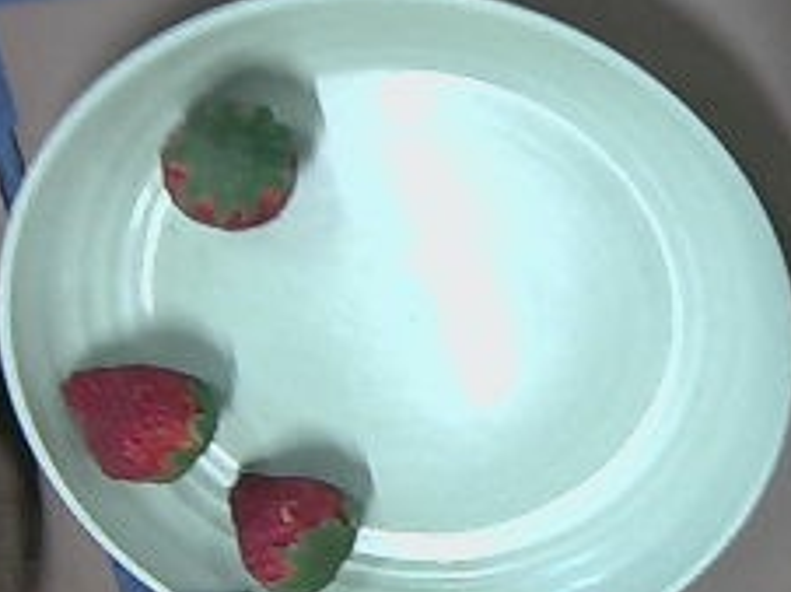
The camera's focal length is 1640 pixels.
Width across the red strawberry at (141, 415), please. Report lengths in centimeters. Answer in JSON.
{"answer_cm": 3.4}
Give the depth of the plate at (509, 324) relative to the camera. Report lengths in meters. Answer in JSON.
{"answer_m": 0.420}
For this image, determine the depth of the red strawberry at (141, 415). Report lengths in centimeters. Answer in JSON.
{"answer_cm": 40.9}
